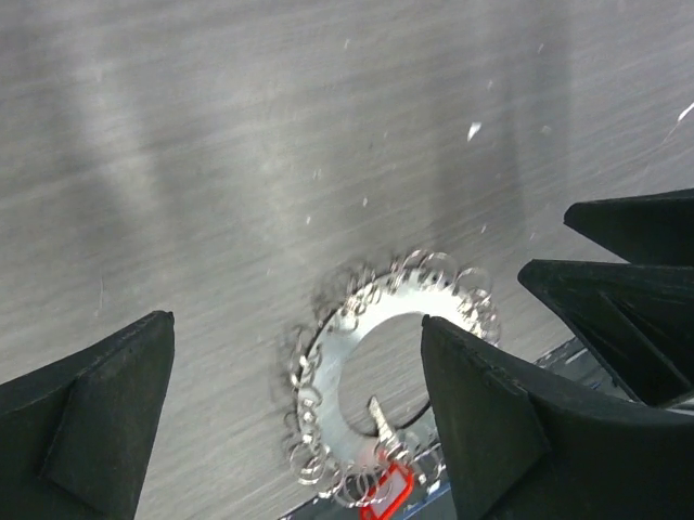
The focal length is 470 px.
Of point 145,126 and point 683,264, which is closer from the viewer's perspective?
point 145,126

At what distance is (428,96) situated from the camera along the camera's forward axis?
0.842 feet

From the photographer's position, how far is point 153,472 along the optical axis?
0.227m

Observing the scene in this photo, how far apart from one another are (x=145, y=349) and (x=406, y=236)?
0.184m

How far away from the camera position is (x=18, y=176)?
0.164 meters

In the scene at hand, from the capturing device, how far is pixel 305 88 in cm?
21.8

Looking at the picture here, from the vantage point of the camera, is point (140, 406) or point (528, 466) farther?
point (140, 406)

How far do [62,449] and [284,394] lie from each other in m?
0.189

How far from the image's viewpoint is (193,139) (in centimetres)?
19.6

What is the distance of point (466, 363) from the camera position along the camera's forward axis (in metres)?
0.108

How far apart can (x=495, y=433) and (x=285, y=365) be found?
174 millimetres

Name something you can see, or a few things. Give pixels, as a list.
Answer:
- ring [356, 332]

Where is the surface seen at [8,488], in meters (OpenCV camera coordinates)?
(-0.048, 0.032, 0.061)

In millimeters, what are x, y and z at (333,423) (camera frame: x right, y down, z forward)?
(-9, 99, 284)

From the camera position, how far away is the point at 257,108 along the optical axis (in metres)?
0.208

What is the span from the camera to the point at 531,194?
324mm

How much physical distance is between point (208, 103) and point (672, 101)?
36.5 centimetres

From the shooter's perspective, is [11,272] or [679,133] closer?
[11,272]
